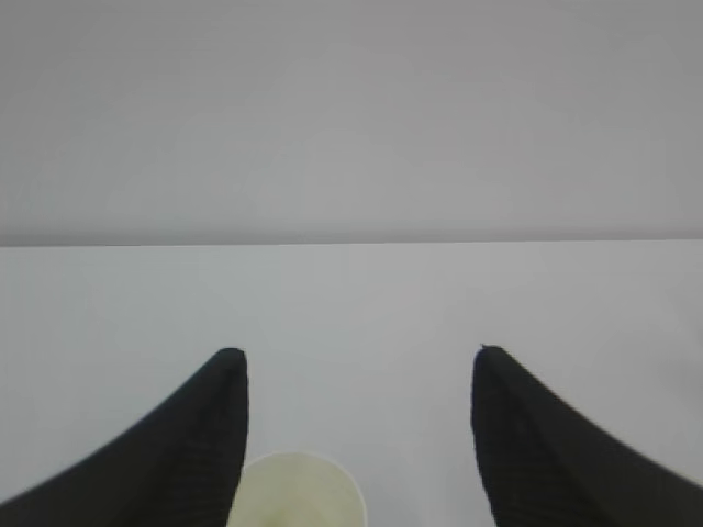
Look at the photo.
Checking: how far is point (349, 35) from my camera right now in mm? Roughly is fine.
Around 467 mm.

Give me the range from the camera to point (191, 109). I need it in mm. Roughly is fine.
Around 492 mm.

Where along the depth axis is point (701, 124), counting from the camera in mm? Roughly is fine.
Around 579 mm.

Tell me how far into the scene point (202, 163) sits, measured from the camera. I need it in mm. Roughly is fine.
Around 530 mm.

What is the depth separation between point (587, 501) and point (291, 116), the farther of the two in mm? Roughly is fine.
Around 443 mm.

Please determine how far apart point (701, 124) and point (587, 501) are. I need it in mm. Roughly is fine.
Around 638 mm.

